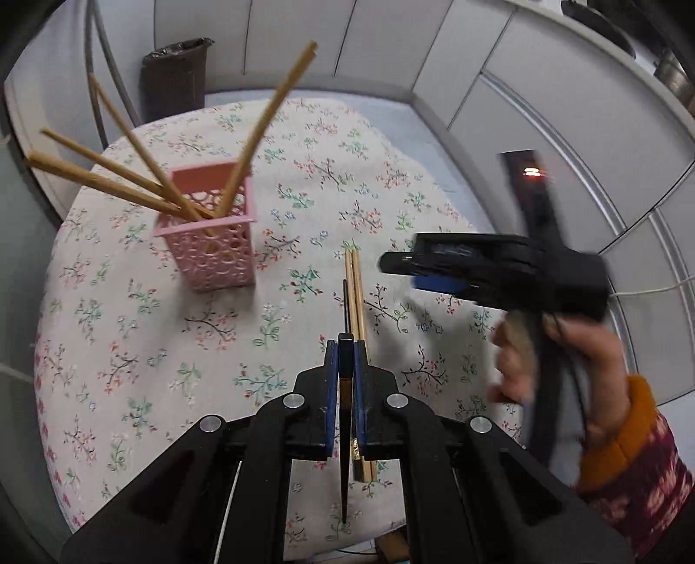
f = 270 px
1. Which is at a greater distance from the camera, the point at (351, 140) or the point at (241, 380)?
point at (351, 140)
2. Of the point at (279, 441) and the point at (156, 298), which lies nearer to the camera?
point at (279, 441)
3. Need the farther of the point at (479, 313) and the pink perforated holder at (211, 242) from the camera.
point at (479, 313)
4. please estimate depth for the floral tablecloth at (130, 338)
Give it in mm.
199
5. Range to the point at (270, 202)? Give it in mm.
313
6. If I'm looking through this camera, how far away is the point at (258, 403)? Give it in mm.
211
7. For the log: distance between the floral tablecloth at (130, 338) and the pink perforated holder at (211, 242)? Give it in mm.
143
